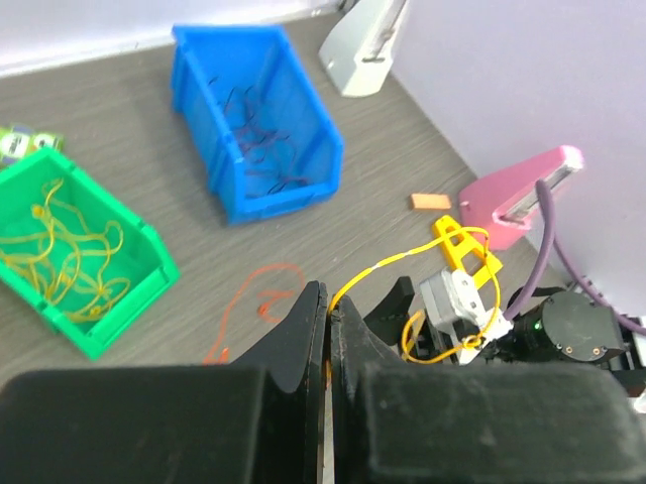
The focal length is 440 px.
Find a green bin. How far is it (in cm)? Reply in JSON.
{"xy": [162, 267], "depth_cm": 45.9}
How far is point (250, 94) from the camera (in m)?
0.66
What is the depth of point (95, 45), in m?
0.60
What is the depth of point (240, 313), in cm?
52.3
